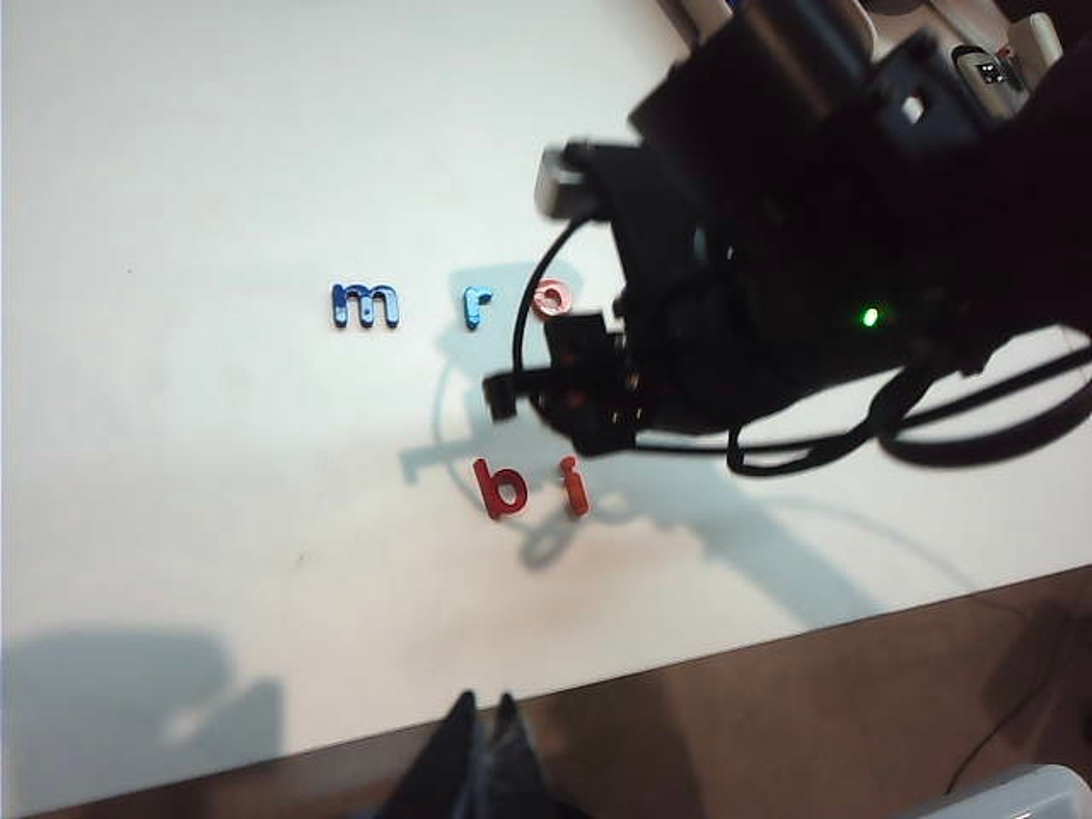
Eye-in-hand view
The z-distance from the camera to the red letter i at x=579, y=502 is 41.5 cm.
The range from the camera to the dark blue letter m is 41.8 cm.
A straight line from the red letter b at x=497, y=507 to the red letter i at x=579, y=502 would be 4.5 cm long.
